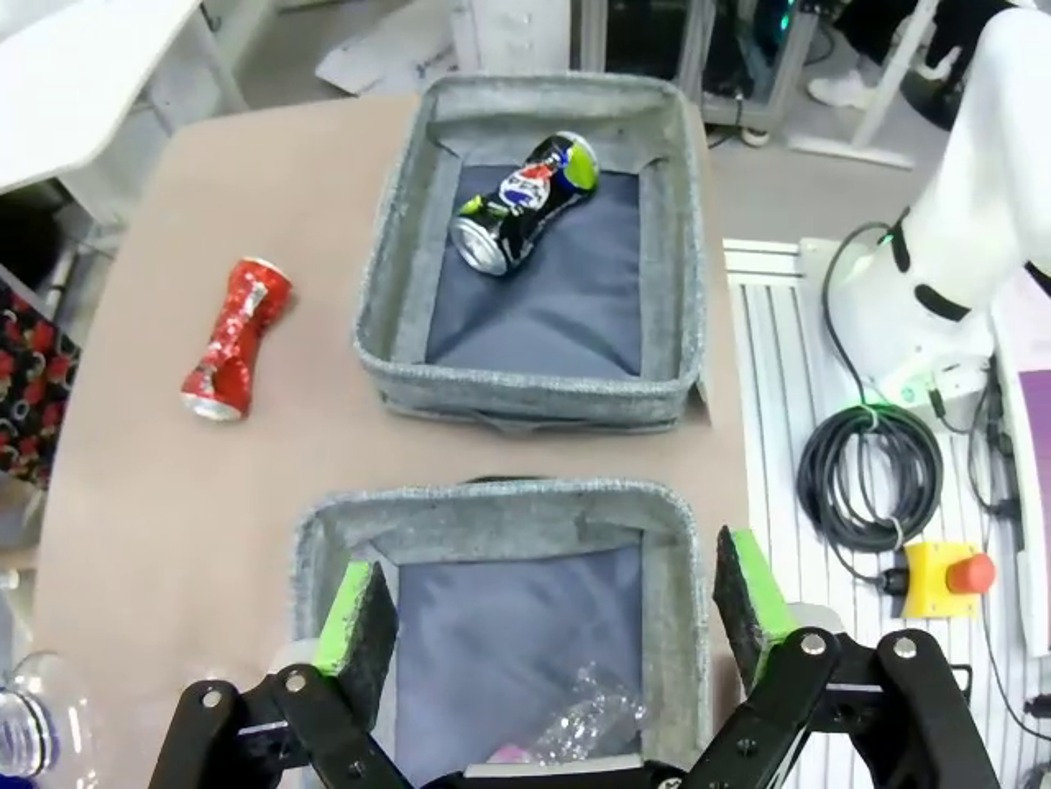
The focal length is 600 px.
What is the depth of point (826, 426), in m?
0.532
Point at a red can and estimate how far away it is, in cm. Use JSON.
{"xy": [238, 337], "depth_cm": 41.5}
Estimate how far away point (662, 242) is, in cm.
46.7
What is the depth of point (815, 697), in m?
0.084
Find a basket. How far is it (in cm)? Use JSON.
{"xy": [526, 393], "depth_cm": 35.9}
